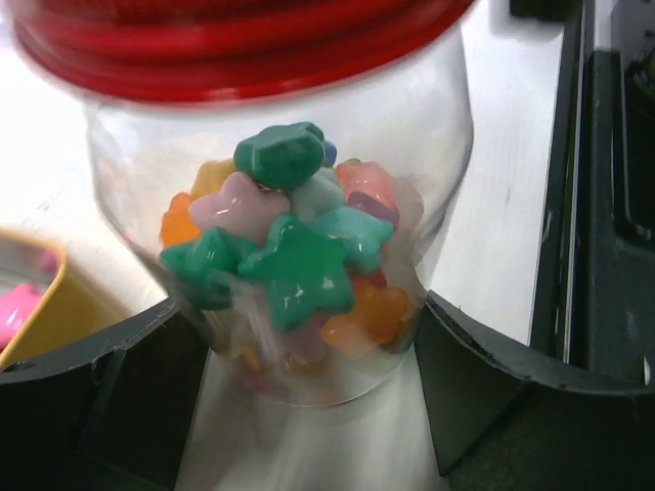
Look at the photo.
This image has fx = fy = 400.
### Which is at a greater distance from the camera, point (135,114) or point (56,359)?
Point (135,114).

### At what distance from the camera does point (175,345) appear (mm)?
About 111 millimeters.

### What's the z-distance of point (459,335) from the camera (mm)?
About 97 millimeters.

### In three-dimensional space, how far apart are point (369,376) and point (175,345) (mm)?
About 59 millimeters.

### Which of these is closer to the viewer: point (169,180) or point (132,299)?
Point (132,299).

